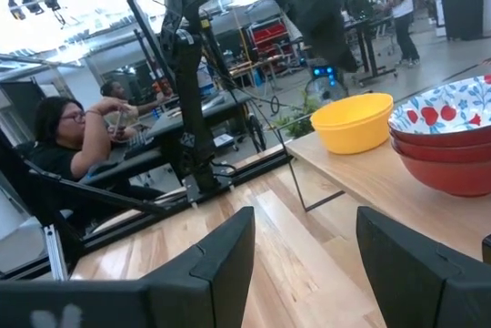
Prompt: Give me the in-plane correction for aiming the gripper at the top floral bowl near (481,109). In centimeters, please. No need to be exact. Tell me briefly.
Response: About 18 centimetres to the right and 1 centimetre up.

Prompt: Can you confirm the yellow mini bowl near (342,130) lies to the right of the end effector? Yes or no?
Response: yes

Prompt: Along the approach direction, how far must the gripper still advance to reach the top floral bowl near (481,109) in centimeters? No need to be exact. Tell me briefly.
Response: Something like 18 centimetres.

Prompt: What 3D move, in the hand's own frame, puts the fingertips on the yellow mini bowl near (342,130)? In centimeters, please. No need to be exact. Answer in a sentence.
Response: The fingertips will meet the yellow mini bowl near (342,130) after a gripper-frame move of 8 centimetres to the right, 4 centimetres down and 29 centimetres forward.

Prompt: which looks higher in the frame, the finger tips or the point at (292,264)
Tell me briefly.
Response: In the frame, the finger tips appear higher than the point at (292,264).

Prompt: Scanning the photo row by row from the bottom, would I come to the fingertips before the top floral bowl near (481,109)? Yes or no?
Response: Yes.

